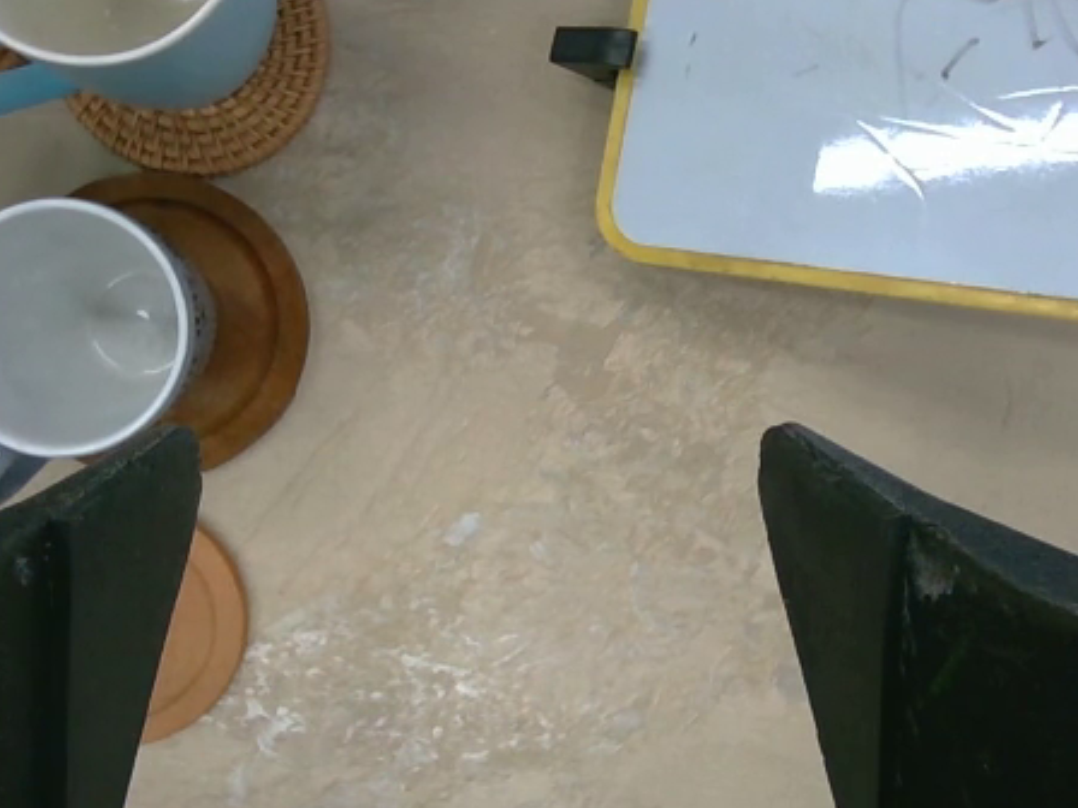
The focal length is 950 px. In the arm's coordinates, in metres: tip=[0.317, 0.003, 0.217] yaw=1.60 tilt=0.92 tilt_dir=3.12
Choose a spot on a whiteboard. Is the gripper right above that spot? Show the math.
Whiteboard: at (942, 18)
Spot straight below the gripper: (446, 397)
Offset right in the picture ≈ 0.147 m
Offset up in the picture ≈ 0.117 m
Picture right, in the arm's axes = (cos(yaw), sin(yaw)) = (cos(1.60), sin(1.60)) = (-0.029, 1.000)
Picture up, in the arm's axes = (-sin(yaw), cos(yaw)) = (-1.000, -0.029)
Move = offset right × picture right + offset up × picture up = 0.147 × (-0.029, 1.000) + 0.117 × (-1.000, -0.029) = (-0.121, 0.144) m
Goal = tip + move = (0.317, 0.003) + (-0.121, 0.144) = (0.196, 0.147) m
Length of the move = √((-0.121)² + 0.144²) = 0.188 m
Lined up (within 0.02 m)? 0.188 ≥ 0.02, so no
